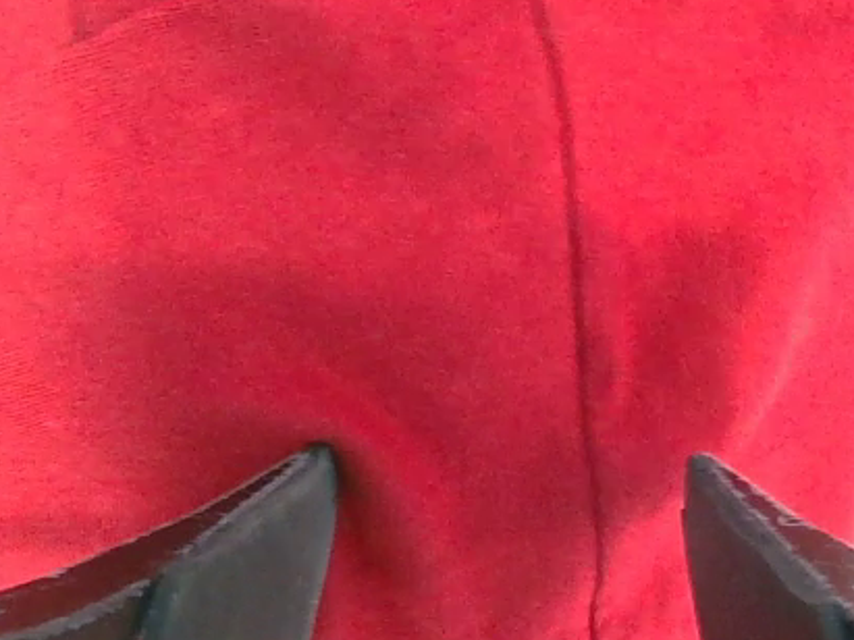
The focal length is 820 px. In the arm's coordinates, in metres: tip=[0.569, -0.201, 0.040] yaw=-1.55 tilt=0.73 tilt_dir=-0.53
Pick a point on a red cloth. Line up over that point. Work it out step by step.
Red cloth: at (489, 181)
Where the gripper would land: (499, 463)
Offset right in the picture ≈ -0.001 m
Offset up in the picture ≈ 0.051 m
Picture right, in the arm's axes = (cos(yaw), sin(yaw)) = (cos(-1.55), sin(-1.55)) = (0.021, -1.000)
Picture up, in the arm's axes = (-sin(yaw), cos(yaw)) = (1.000, 0.021)
Move = offset right · picture right + offset up · picture up = -0.001 · (0.021, -1.000) + 0.051 · (1.000, 0.021) = (0.051, 0.002) m
New position = tip + move = (0.569, -0.201) + (0.051, 0.002) = (0.620, -0.199) m
Distance to move = √(0.051² + 0.002²) = 0.051 m
Lined up before moving (within 0.02 m)? 0.051 ≥ 0.02, so no
